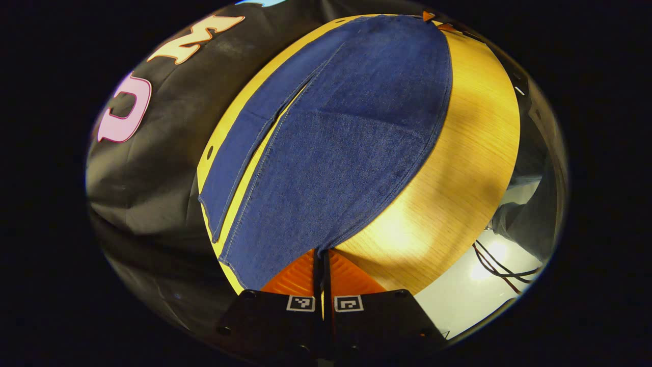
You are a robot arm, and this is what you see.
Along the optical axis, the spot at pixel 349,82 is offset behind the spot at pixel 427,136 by 58 millimeters.
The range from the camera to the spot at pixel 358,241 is 133 millimeters.
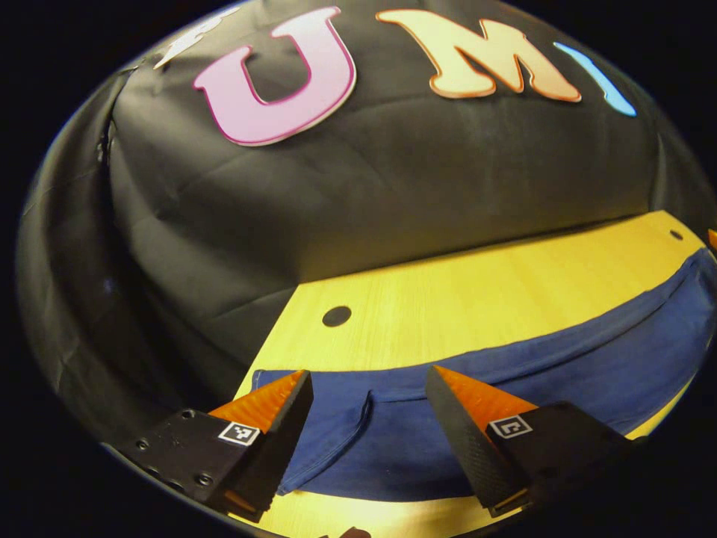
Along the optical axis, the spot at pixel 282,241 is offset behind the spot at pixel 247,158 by 112 millimeters.
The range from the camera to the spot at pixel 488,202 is 362 millimeters.
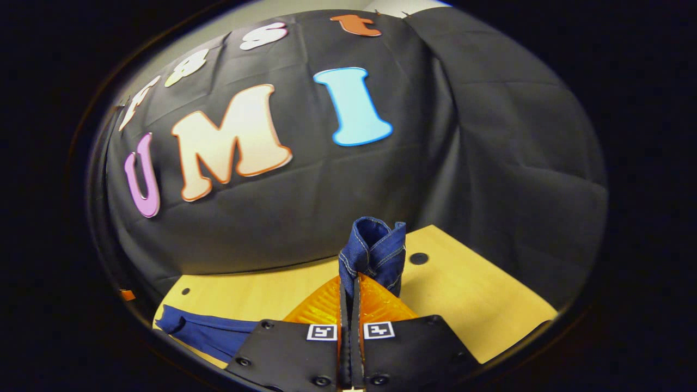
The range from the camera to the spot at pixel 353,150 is 418 millimeters.
